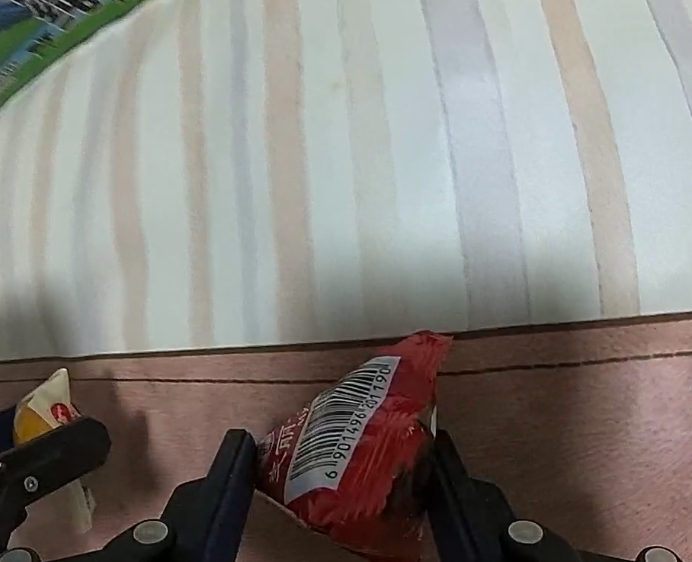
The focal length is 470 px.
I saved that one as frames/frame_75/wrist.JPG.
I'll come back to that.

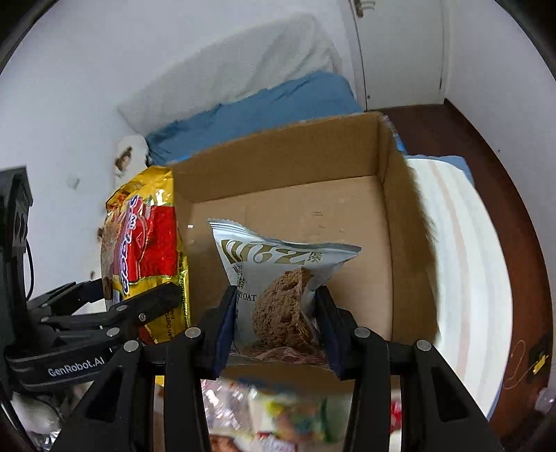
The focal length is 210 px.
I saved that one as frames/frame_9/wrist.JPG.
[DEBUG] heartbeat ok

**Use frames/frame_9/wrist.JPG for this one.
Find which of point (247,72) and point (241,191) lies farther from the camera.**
Point (247,72).

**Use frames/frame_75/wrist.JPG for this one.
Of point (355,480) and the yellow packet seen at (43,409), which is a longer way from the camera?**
The yellow packet seen at (43,409).

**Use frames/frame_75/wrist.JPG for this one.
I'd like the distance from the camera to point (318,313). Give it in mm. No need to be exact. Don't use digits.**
One hundred sixty-two millimetres.

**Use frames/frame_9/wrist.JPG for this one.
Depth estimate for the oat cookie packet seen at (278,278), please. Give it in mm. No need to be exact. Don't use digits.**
One hundred six millimetres.

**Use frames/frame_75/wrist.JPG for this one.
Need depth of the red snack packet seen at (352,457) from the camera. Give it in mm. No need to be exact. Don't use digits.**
Eighty-seven millimetres.

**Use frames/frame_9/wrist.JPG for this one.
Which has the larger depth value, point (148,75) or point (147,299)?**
Point (148,75).

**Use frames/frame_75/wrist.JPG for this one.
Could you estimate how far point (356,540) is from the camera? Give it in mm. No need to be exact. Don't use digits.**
Eighty-one millimetres.

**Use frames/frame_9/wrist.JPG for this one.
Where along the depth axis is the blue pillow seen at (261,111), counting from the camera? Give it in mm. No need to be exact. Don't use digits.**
One thousand thirty-nine millimetres.

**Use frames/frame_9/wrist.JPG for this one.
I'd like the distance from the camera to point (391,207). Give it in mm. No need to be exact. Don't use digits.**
Two hundred thirty-eight millimetres.

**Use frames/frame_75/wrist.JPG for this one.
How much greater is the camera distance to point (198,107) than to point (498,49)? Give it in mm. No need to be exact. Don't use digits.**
Forty-seven millimetres.

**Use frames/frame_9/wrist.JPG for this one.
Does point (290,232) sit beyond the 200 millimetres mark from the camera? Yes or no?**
Yes.

